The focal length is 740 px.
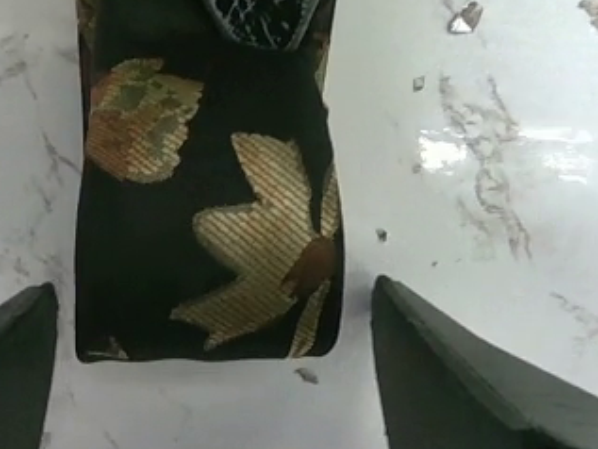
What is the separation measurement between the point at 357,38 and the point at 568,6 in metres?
0.039

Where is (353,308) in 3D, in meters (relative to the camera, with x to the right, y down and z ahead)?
(0.011, 0.018, 0.158)

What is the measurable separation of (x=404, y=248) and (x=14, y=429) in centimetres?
8.2

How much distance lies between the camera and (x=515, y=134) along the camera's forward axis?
0.485ft

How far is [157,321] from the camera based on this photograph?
0.360 feet

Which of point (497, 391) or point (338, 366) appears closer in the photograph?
point (497, 391)

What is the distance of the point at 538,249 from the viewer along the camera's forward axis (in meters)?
0.156

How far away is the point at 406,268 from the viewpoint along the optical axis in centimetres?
15.6

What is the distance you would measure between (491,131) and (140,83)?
2.84 inches

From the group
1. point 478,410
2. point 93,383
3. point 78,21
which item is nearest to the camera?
point 478,410

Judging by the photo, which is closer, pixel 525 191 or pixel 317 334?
pixel 317 334

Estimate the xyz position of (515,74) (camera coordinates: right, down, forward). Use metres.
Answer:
(0.041, -0.028, 0.144)

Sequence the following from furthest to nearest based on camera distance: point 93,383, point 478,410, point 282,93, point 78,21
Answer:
point 93,383, point 78,21, point 282,93, point 478,410

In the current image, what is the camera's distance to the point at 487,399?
92mm

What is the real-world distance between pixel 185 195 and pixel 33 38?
5.7 centimetres

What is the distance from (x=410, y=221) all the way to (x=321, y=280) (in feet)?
0.147

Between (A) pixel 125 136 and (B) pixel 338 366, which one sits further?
(B) pixel 338 366

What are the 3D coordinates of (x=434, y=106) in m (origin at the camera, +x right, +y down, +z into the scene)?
(0.026, -0.023, 0.145)

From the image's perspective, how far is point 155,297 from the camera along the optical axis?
10.7 cm

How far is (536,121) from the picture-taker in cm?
14.7

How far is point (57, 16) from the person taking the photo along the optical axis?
0.136 meters

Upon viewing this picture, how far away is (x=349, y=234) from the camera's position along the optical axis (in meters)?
0.153

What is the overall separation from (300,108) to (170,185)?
0.078 feet
